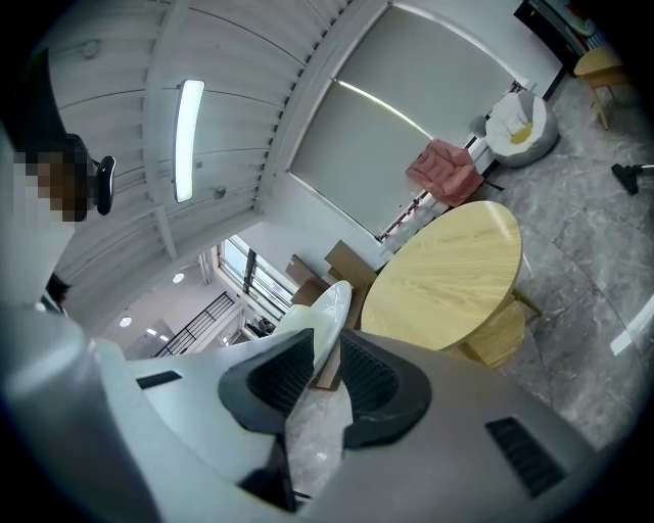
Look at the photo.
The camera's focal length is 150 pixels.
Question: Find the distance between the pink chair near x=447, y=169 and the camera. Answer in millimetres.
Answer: roughly 1377 mm

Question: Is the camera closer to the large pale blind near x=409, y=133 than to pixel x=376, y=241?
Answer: yes

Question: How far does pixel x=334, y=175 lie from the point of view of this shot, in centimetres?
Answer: roughly 232.0 cm

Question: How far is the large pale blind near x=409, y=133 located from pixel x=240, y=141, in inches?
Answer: roughly 87.8 in

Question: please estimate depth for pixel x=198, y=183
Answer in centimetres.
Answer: roughly 154.3 cm

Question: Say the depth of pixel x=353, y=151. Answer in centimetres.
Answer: roughly 199.5 cm

